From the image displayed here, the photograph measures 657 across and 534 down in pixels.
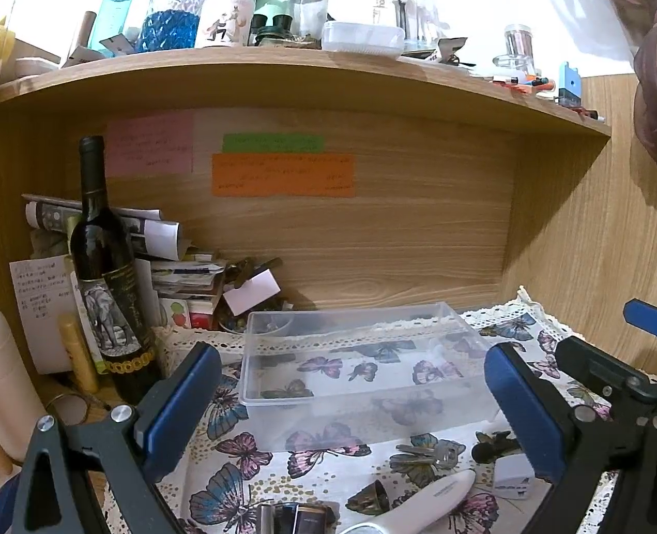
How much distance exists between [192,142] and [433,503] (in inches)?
19.41

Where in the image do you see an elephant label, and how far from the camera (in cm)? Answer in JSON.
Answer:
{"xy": [105, 283], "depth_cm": 24.9}

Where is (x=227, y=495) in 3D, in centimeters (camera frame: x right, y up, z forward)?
(-8.8, -19.0, 20.4)

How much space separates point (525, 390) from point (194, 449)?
290 millimetres

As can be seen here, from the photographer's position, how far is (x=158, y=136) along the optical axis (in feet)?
1.249

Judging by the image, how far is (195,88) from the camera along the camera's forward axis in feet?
0.867

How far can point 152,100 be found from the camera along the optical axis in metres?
0.296

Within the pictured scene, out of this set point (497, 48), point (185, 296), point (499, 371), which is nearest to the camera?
point (499, 371)

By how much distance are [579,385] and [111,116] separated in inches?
29.52

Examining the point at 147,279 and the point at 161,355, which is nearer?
the point at 147,279

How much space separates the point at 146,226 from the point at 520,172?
593 millimetres

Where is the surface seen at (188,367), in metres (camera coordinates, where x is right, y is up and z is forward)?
(-0.044, -0.031, 0.088)

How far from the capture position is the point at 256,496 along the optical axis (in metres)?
0.208

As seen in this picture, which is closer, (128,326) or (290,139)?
(128,326)

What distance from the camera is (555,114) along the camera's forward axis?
0.255 metres

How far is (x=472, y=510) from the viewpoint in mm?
185

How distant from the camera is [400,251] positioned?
0.512 metres

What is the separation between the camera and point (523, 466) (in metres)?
0.199

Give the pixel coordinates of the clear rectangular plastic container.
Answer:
(364, 361)
